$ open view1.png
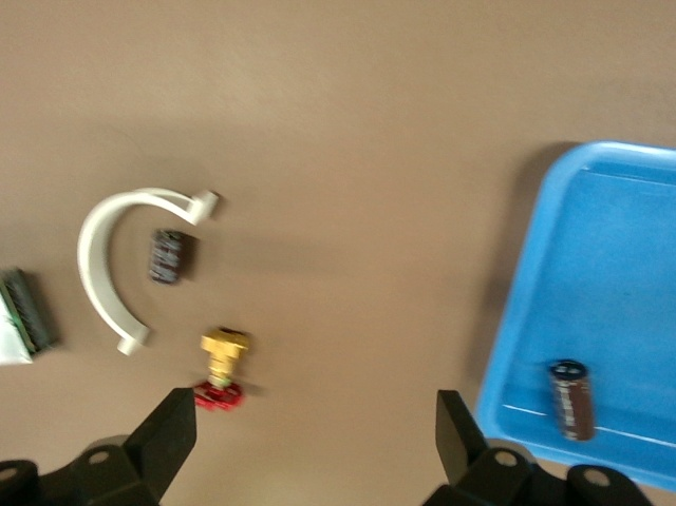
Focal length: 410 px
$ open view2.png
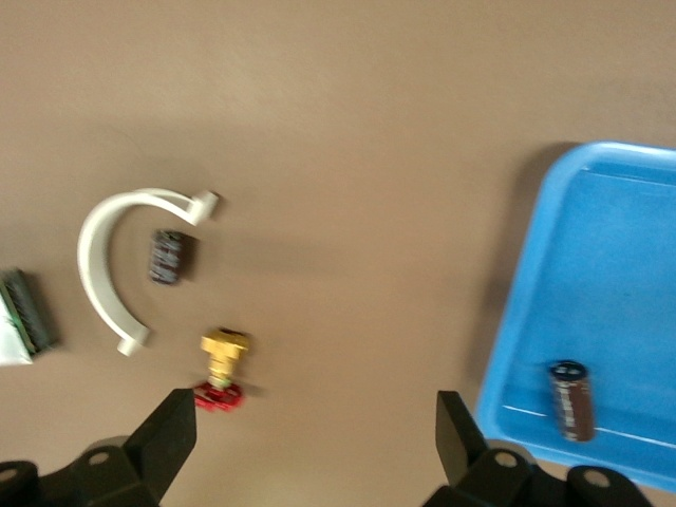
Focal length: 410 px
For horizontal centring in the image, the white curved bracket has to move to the right.
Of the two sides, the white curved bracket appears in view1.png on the left.
